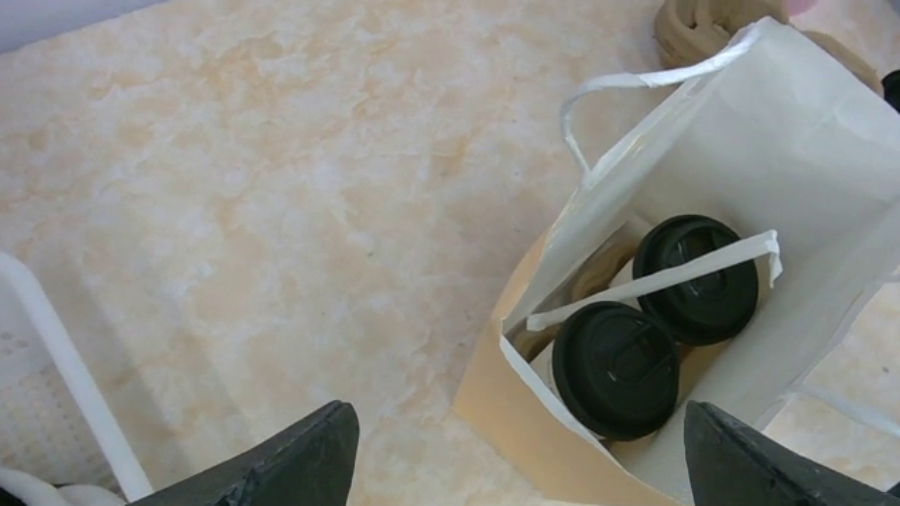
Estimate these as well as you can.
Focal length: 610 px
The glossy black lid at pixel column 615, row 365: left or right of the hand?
right
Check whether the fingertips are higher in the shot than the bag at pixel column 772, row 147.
no
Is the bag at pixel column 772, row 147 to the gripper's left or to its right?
right
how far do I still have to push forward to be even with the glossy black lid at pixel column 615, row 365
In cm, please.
14.3
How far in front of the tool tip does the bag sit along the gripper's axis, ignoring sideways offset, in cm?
22.6
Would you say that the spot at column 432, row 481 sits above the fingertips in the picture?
no
